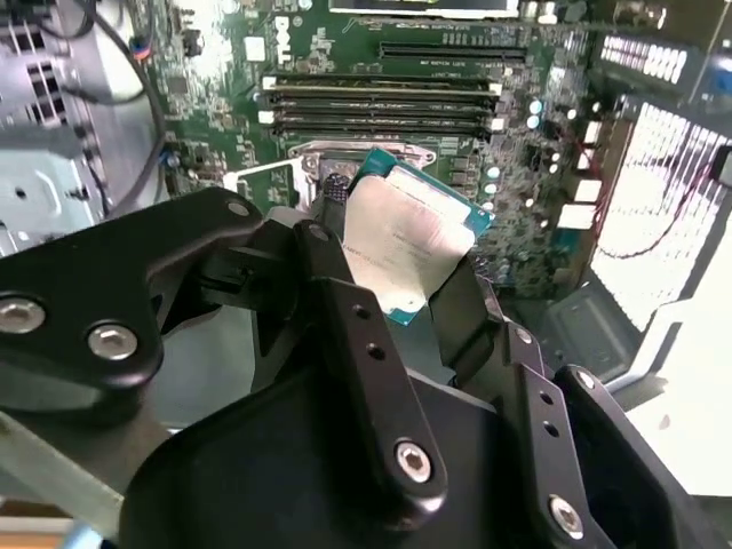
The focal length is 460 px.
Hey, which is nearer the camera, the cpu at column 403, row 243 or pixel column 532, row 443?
Pixel column 532, row 443 is nearer the lens.
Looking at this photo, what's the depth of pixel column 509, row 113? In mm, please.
Approximately 299 mm.
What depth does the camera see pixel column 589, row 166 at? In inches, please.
It's roughly 11.9 in from the lens.
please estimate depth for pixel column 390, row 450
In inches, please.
2.4 in from the camera.
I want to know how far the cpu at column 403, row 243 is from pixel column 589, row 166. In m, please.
I get 0.217 m.
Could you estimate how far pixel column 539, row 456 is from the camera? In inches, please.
About 2.9 in from the camera.
